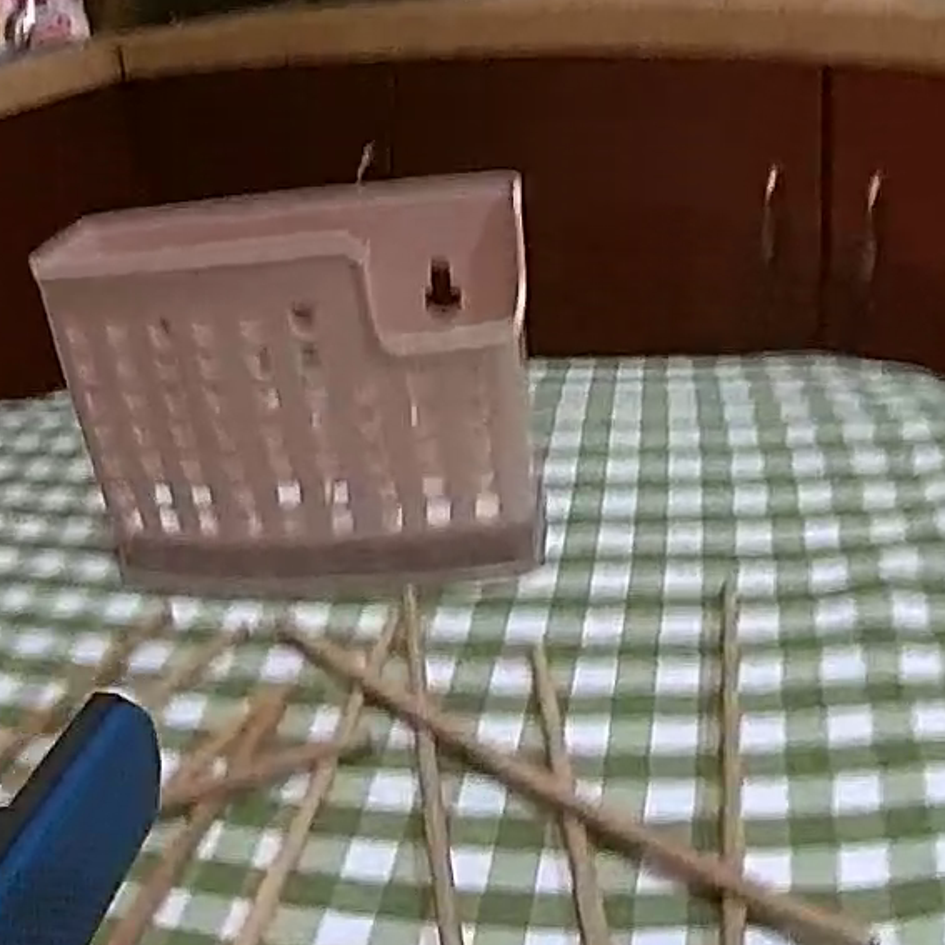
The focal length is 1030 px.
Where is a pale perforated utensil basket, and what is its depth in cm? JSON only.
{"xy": [297, 380], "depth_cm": 35.9}
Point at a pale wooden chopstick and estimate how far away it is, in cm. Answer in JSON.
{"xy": [695, 869], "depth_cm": 26.5}
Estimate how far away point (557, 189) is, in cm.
77.8
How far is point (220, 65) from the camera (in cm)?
87.8
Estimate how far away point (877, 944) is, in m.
0.24
